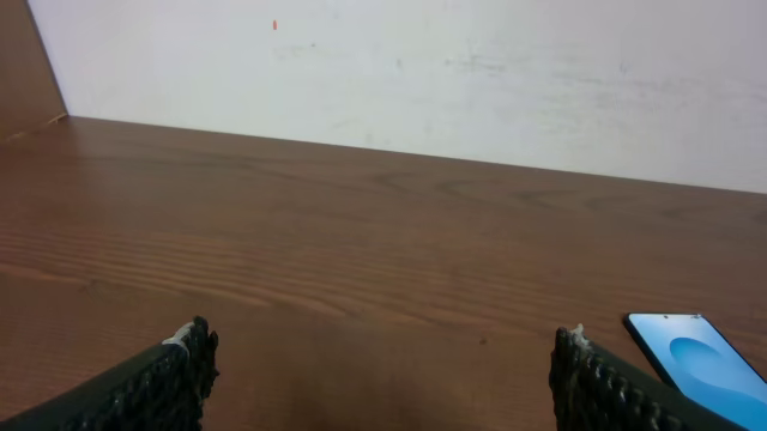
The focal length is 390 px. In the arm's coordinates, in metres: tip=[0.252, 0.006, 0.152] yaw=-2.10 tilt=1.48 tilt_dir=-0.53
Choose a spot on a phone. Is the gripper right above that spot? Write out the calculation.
Phone: pixel (696, 360)
Spot straight below the gripper: below the image
Offset right in the image ≈ 0.257 m
Offset up in the image ≈ 0.135 m
Image right, in the arm's axes = (cos(yaw), sin(yaw)) = (cos(-2.10), sin(-2.10)) = (-0.505, -0.863)
Image up, in the arm's axes = (-sin(yaw), cos(yaw)) = (0.863, -0.505)
Move = offset right × image right + offset up × image up = 0.257 × (-0.505, -0.863) + 0.135 × (0.863, -0.505) = (-0.013, -0.290) m
New position = tip + move = (0.252, 0.006) + (-0.013, -0.290) = (0.239, -0.284) m
Length of the move = √((-0.013)² + (-0.290)²) = 0.290 m
Lined up (within 0.02 m)? 0.290 ≥ 0.02, so no
